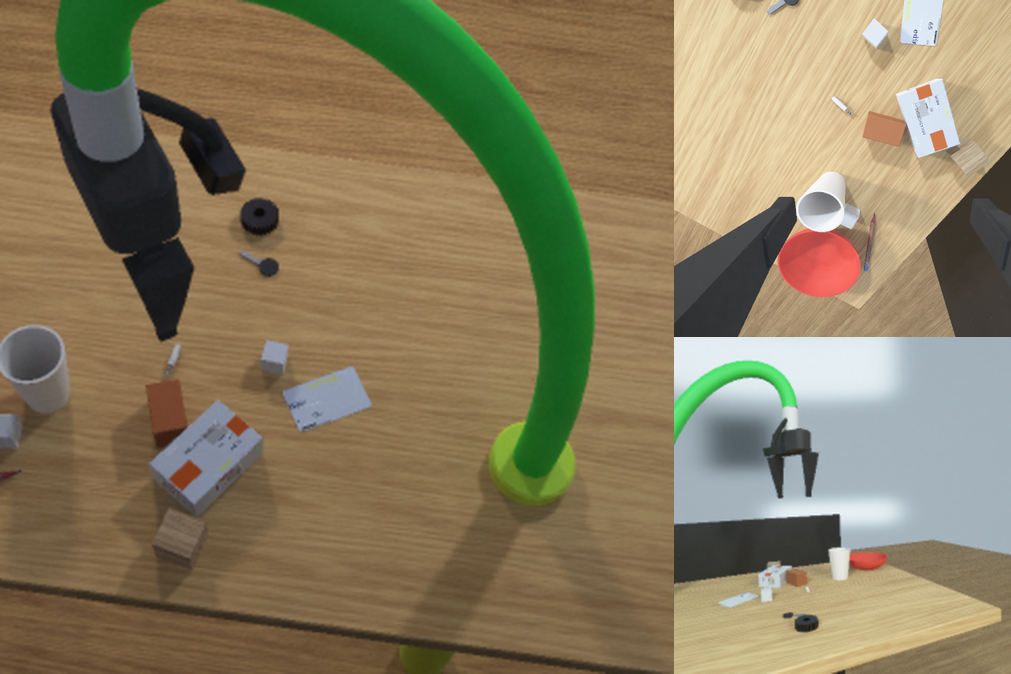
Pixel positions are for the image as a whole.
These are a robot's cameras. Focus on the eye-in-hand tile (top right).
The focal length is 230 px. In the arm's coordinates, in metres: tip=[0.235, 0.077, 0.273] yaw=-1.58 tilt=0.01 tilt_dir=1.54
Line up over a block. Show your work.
Block: at (884, 128)
Spot straight below the gripper: (879, 128)
Offset right in the image: about 0.006 m
Offset up in the image: about 0.000 m
Image right, in the arm's axes = (cos(yaw), sin(yaw)) = (cos(-1.58), sin(-1.58)) = (-0.009, -1.000)
Image up, in the arm's axes = (-sin(yaw), cos(yaw)) = (1.000, -0.009)
Move = offset right * image right + offset up * image up = 0.006 * (-0.009, -1.000) + 0.000 * (1.000, -0.009) = (0.000, -0.006) m
New position = tip + move = (0.235, 0.077) + (0.000, -0.006) = (0.235, 0.071) m
Distance to move = sqrt(0.000^2 + (-0.006)^2) = 0.006 m
Lined up before moving (within 0.02 m)? 0.006 < 0.02, so yes
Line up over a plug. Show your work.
Plug: at (841, 105)
Spot straight below the gripper: (879, 128)
Offset right in the image: about -0.061 m
Offset up in the image: about 0.031 m
Image right, in the arm's axes = (cos(yaw), sin(yaw)) = (cos(-1.58), sin(-1.58)) = (-0.009, -1.000)
Image up, in the arm's axes = (-sin(yaw), cos(yaw)) = (1.000, -0.009)
Move = offset right * image right + offset up * image up = -0.061 * (-0.009, -1.000) + 0.031 * (1.000, -0.009) = (0.032, 0.061) m
New position = tip + move = (0.235, 0.077) + (0.032, 0.061) = (0.267, 0.138) m
Distance to move = sqrt(0.032^2 + 0.061^2) = 0.069 m
Lined up before moving (within 0.02 m)? 0.069 >= 0.02, so no
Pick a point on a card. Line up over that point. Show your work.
Card: at (922, 9)
Spot straight below the gripper: (879, 128)
Offset right in the image: about 0.058 m
Offset up in the image: about 0.164 m
Image right, in the arm's axes = (cos(yaw), sin(yaw)) = (cos(-1.58), sin(-1.58)) = (-0.009, -1.000)
Image up, in the arm's axes = (-sin(yaw), cos(yaw)) = (1.000, -0.009)
Move = offset right * image right + offset up * image up = 0.058 * (-0.009, -1.000) + 0.164 * (1.000, -0.009) = (0.163, -0.059) m
New position = tip + move = (0.235, 0.077) + (0.163, -0.059) = (0.398, 0.018) m
Distance to move = sqrt(0.163^2 + (-0.059)^2) = 0.173 m
Lined up before moving (within 0.02 m)? 0.173 >= 0.02, so no
